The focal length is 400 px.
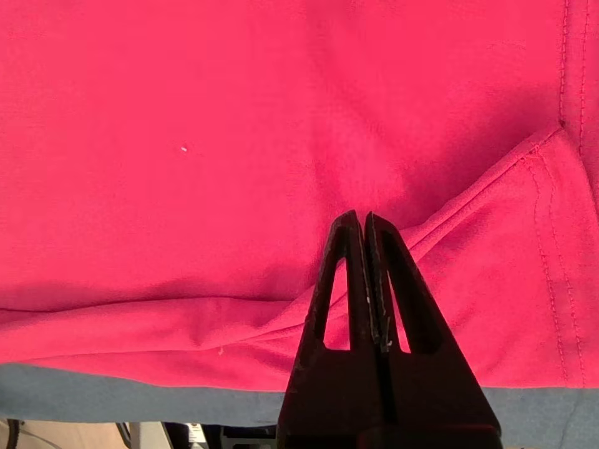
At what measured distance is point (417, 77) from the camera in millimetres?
160

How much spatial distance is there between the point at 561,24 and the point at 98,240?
233mm

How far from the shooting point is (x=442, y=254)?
167 millimetres

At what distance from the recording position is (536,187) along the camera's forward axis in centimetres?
15.4

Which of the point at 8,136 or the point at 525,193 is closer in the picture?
the point at 525,193

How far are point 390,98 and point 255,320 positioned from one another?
0.118m

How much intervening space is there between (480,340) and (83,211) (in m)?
0.209

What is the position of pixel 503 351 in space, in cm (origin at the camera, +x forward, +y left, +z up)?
(18.5, -9.7, -6.1)

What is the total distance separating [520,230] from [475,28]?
8.3cm

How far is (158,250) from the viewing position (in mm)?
214

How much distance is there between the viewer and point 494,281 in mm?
174

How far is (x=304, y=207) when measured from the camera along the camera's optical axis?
0.601 ft

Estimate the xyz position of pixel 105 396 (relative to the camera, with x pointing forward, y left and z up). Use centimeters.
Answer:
(28.8, 13.4, -12.0)

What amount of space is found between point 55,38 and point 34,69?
2.0 centimetres

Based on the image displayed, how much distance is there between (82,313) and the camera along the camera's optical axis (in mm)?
226

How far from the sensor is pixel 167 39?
17.5cm

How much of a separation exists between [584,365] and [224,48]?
0.215 m

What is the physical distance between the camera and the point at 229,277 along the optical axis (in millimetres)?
210

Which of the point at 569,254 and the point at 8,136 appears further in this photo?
the point at 8,136

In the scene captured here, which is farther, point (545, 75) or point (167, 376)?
point (167, 376)

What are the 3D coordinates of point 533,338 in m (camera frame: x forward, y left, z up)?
(0.183, -0.111, -0.054)
